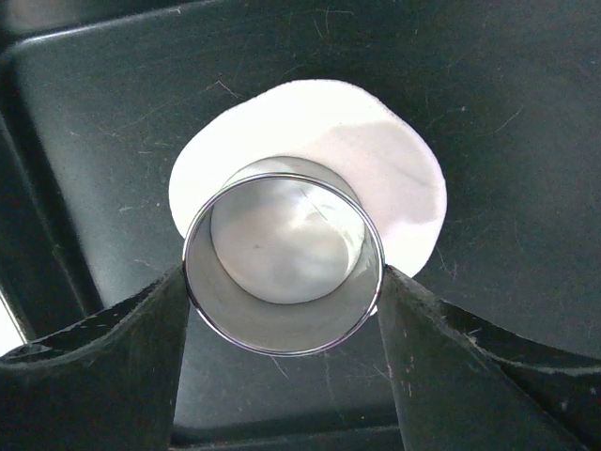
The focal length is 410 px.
Question: How far away does point (325, 344) sit from the point where this was shot in m? Number only.
Answer: 0.143

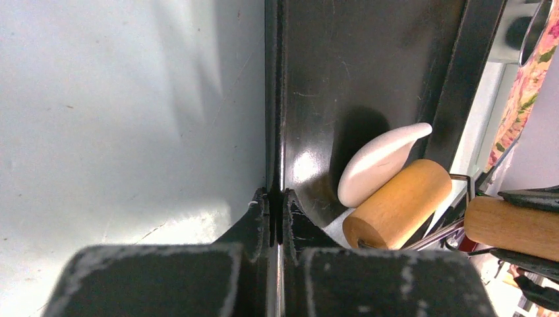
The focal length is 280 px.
Question: How far away does point (494, 133) sit from the point where this was shot in m? Number only.
Answer: 0.444

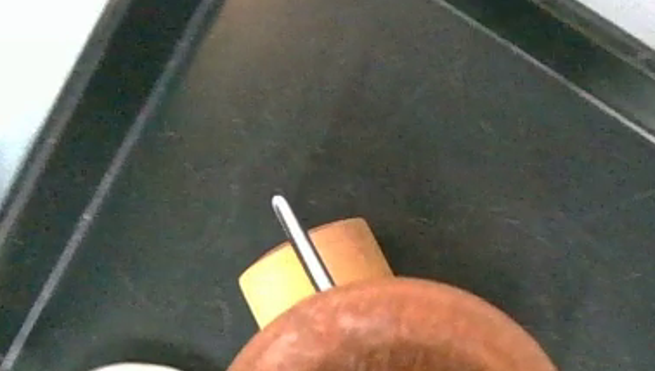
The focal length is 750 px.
Question: How far away does point (576, 63) sit from the point where this was shot in m? Number only.
Answer: 0.205

